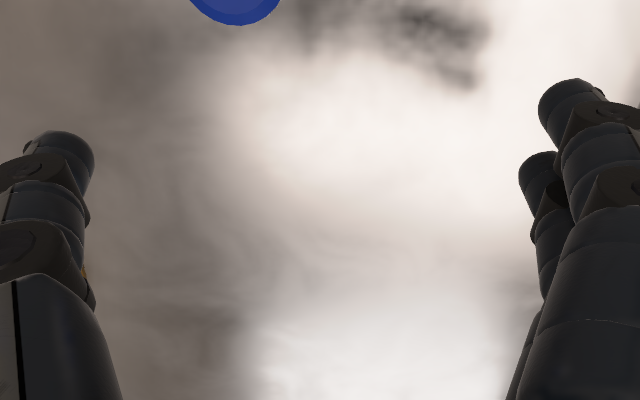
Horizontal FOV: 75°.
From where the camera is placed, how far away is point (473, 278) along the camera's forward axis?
0.22 m

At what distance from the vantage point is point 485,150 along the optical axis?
0.17m

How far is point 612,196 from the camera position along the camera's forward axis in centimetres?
6.9

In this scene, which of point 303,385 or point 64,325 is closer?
point 64,325

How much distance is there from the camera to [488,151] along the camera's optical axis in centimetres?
17.6

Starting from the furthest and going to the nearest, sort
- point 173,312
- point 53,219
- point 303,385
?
point 303,385 → point 173,312 → point 53,219

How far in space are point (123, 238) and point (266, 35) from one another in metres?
0.12

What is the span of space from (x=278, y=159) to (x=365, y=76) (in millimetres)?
50

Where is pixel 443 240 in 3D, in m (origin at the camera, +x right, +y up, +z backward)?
(0.061, -0.020, -0.205)

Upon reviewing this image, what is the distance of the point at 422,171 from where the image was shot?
0.18 meters

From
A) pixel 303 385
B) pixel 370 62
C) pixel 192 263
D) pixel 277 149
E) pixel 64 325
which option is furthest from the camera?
pixel 303 385

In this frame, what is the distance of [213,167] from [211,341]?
12.4 cm

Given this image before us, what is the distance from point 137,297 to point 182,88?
0.13 metres

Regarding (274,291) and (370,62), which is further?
(274,291)

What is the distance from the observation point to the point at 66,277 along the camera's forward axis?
81 millimetres

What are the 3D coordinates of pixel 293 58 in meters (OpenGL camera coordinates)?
(-0.010, 0.052, -0.152)

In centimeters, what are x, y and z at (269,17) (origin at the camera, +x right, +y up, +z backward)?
(-1.7, 6.3, -14.4)

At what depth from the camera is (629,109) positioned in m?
0.10

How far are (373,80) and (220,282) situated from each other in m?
0.13

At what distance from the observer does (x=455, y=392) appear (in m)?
0.29

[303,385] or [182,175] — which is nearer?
[182,175]

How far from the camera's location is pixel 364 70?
0.15 m
